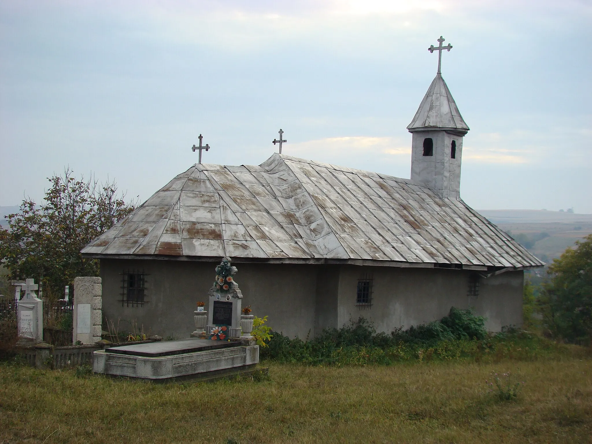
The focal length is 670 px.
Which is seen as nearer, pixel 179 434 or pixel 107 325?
pixel 179 434

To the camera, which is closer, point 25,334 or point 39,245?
point 25,334

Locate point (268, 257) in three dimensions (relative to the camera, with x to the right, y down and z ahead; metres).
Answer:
(-0.63, 0.83, 15.31)

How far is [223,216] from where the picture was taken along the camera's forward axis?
16391 mm

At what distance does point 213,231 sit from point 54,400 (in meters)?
6.65

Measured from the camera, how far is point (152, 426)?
9.12m

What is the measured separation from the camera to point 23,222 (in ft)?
76.1

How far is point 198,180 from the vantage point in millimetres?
17500

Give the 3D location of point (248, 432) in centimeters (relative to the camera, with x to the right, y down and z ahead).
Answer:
(-66, 292, 926)

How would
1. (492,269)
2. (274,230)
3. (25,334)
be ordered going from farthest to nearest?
(492,269) > (274,230) > (25,334)

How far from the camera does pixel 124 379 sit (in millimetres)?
11242

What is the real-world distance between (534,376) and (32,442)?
973 centimetres

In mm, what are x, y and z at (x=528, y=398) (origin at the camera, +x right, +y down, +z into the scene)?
(3844, 2918, 10992)

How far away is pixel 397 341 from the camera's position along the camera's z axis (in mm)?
17906

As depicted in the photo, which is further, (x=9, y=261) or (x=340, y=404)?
(x=9, y=261)

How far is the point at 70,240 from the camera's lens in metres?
23.5

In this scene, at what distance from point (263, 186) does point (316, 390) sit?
7.99 metres

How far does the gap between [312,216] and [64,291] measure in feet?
32.9

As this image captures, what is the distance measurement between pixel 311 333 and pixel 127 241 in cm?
516

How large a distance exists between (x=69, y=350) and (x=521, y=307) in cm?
1762

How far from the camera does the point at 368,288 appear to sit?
17.8m

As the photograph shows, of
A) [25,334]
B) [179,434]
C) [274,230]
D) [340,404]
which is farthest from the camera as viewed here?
[274,230]

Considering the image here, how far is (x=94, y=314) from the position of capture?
13.8m
